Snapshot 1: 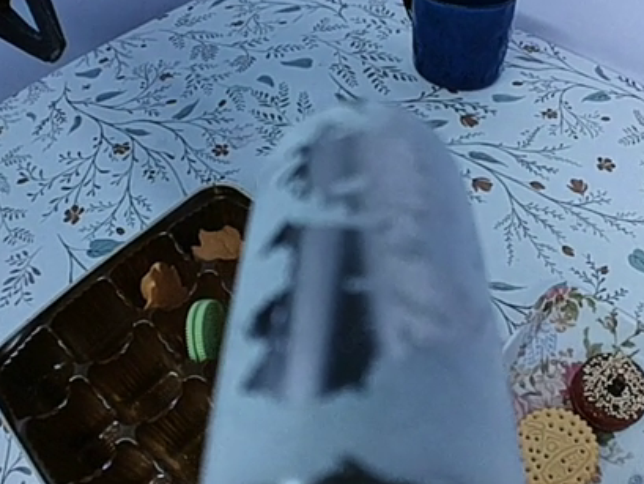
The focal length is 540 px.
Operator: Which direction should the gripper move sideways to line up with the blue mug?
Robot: right
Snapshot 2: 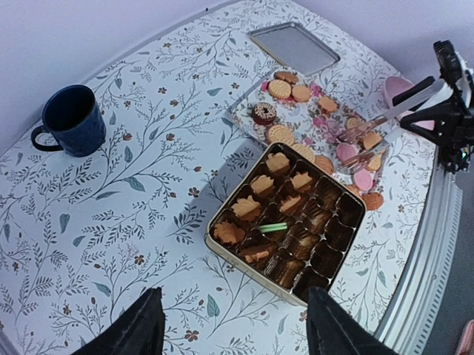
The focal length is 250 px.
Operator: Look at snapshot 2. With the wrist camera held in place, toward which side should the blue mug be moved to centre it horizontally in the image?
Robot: right
